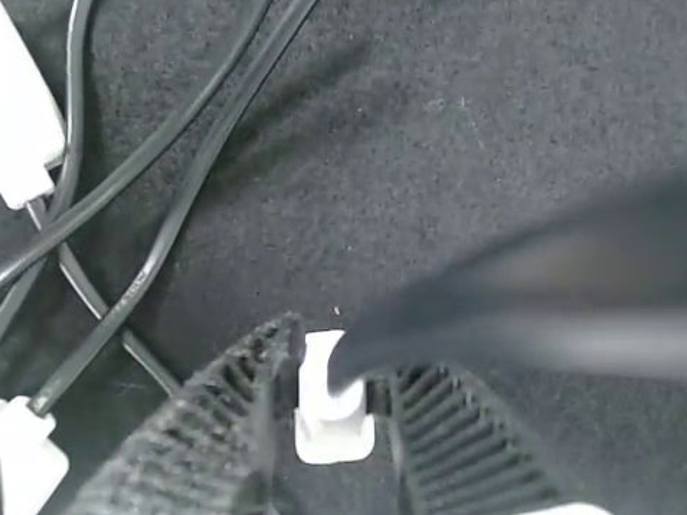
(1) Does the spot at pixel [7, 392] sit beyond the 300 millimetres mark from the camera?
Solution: no
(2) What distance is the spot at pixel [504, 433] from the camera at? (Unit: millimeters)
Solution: 95 millimetres
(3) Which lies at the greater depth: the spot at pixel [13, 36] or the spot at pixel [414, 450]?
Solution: the spot at pixel [13, 36]
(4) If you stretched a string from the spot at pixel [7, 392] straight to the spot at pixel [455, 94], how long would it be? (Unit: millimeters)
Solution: 138 millimetres
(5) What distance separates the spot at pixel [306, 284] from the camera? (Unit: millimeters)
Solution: 168 millimetres
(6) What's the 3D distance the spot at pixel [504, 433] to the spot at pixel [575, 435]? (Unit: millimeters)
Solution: 72 millimetres
